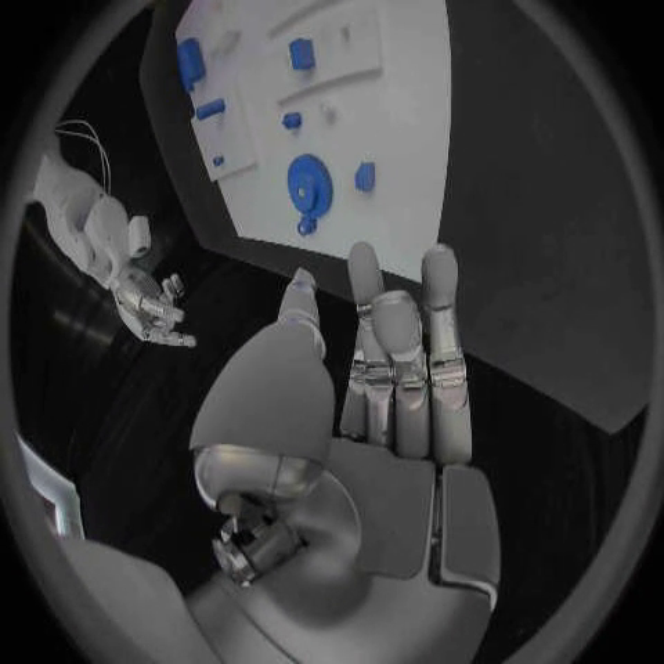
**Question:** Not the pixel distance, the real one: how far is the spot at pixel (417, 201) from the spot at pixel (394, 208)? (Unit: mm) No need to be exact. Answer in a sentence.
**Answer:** Going straight from the spot at pixel (417, 201) to the spot at pixel (394, 208) covers 23 mm.

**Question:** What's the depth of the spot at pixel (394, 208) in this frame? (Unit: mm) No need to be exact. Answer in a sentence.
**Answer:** The z-distance from the camera to the spot at pixel (394, 208) is 161 mm.

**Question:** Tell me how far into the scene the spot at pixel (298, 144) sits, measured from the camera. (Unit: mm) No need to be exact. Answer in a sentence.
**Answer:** Looking through the camera, the spot at pixel (298, 144) is about 163 mm away.

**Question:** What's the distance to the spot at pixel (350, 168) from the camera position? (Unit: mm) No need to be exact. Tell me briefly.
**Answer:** The depth at the spot at pixel (350, 168) is 157 mm.

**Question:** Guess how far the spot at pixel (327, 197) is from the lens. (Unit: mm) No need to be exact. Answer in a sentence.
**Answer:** In this image, the depth of the spot at pixel (327, 197) is roughly 180 mm.

